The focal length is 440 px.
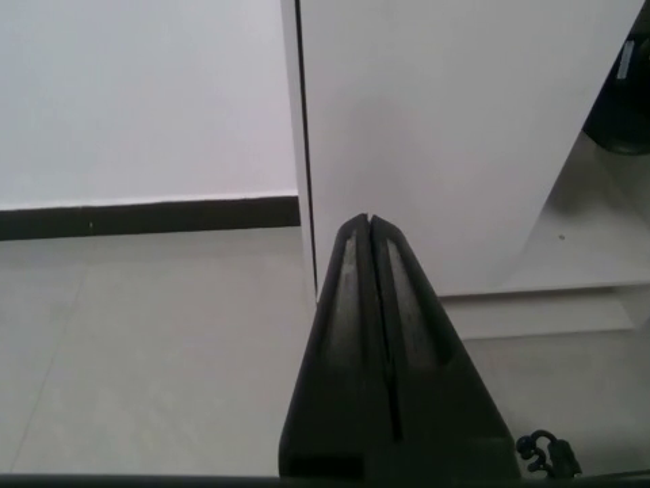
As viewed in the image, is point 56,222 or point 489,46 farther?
point 56,222

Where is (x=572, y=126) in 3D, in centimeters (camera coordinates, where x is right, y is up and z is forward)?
(18.3, 8.7, 32.1)

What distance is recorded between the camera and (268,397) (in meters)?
0.53

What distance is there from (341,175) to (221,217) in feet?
1.23

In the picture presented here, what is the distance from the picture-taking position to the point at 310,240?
1.298 feet

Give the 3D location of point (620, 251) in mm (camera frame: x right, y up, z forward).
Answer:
(349, -9, 507)

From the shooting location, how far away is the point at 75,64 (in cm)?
50.4

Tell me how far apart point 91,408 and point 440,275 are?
1.455ft

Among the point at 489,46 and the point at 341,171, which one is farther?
the point at 341,171

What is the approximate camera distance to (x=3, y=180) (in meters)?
0.61

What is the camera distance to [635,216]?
53.5 centimetres

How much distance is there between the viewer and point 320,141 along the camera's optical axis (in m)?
0.32

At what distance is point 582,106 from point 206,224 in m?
0.53

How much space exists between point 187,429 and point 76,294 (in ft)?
0.87

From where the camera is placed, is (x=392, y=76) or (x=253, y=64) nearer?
(x=392, y=76)

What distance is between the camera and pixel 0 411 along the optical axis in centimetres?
53.0

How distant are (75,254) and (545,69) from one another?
2.172 ft

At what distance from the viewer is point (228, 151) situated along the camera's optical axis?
1.962 ft

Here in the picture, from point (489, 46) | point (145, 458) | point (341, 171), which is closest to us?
point (489, 46)

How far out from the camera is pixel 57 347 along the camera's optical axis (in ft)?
1.90

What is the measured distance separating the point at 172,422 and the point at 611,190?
62.4cm

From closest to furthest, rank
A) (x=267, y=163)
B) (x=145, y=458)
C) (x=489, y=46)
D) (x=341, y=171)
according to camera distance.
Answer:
(x=489, y=46) → (x=341, y=171) → (x=145, y=458) → (x=267, y=163)

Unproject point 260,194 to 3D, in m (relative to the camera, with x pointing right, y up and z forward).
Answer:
(-0.095, 0.073, 0.653)
